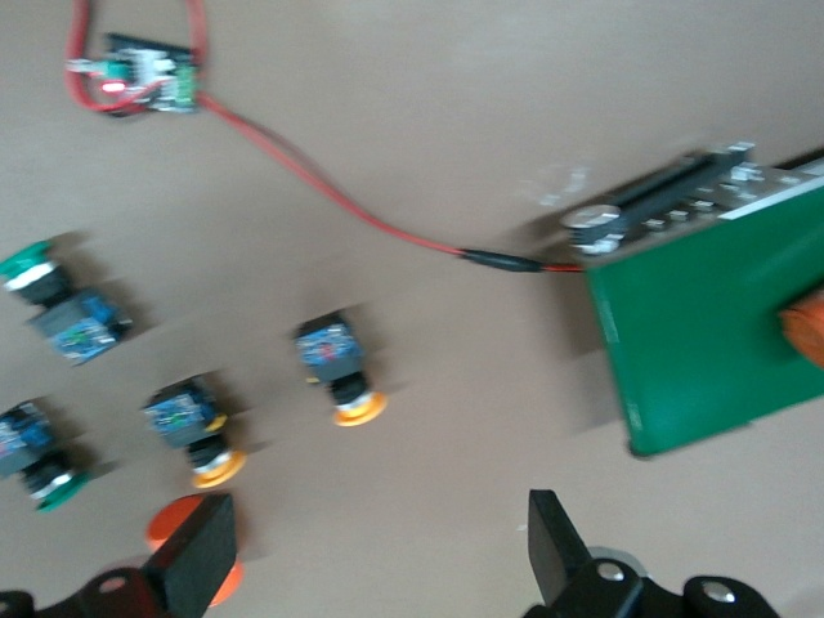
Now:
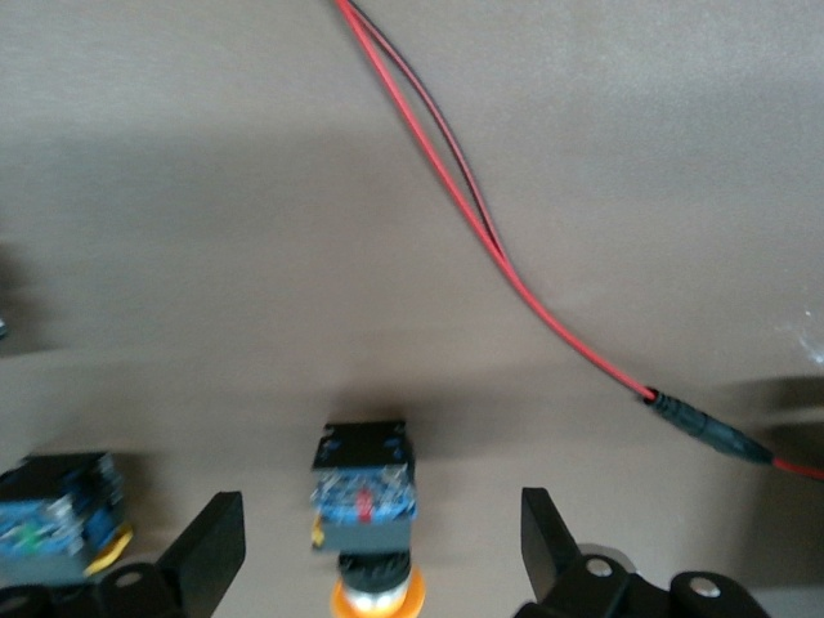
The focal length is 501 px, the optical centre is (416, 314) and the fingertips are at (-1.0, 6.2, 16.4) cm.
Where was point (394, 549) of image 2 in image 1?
[353, 371]
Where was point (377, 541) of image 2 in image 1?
[342, 369]
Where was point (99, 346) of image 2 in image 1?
[177, 317]
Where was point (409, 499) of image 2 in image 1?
[352, 343]
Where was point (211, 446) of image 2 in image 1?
[248, 355]
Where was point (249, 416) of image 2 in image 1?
[261, 331]
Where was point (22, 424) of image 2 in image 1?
[152, 371]
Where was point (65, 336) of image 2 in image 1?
[159, 317]
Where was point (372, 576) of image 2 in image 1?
[347, 390]
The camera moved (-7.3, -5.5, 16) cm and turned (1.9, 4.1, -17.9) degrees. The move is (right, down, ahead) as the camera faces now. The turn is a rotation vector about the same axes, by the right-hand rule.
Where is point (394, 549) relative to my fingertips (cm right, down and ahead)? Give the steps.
Match in image 1: (353, 371)
Lens distortion: small
With the camera's turn undone = (353, 371) rotated by (-1.9, -4.1, 17.9) degrees = (299, 360)
Shift in y = 360 - 549 = -189 px
Pixels from centre = 360 - 314 = 46 px
Depth = (focal length · move down - pixels from centre · move ahead) / shift = (501 · (-5.5) - 46 · 16) / (-189) = (-2755.5 - 736) / (-189) = -3491.5 / (-189) = 18.5 cm
Right of the camera = (x - centre x) · depth / focal length = (394 - 416) · 18.5 / 501 = -0.8 cm
Down from the camera = (y - centre y) · depth / focal length = (549 - 314) · 18.5 / 501 = 8.7 cm
From the fingertips = (right, down, depth) - fingertips = (-0.8, 8.7, 18.5) - (-1.0, 6.2, 16.4) = (0.2, 2.5, 2.1) cm
Would closing now pinch that exact spot? no
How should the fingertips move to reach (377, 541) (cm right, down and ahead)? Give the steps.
Match in image 1: (342, 369)
Lens distortion: small
With the camera's turn undone = (342, 369) rotated by (-1.9, -4.1, 17.9) degrees = (289, 355)
Shift in y = 355 - 541 = -186 px
Pixels from centre = 355 - 314 = 41 px
Depth = (focal length · move down - pixels from centre · move ahead) / shift = (501 · (-5.5) - 41 · 16) / (-186) = (-2755.5 - 656) / (-186) = -3411.5 / (-186) = 18.3 cm
Right of the camera = (x - centre x) · depth / focal length = (377 - 416) · 18.3 / 501 = -1.4 cm
Down from the camera = (y - centre y) · depth / focal length = (541 - 314) · 18.3 / 501 = 8.3 cm
From the fingertips = (right, down, depth) - fingertips = (-1.4, 8.3, 18.3) - (-1.0, 6.2, 16.4) = (-0.4, 2.1, 1.9) cm
Would closing now pinch that exact spot? no
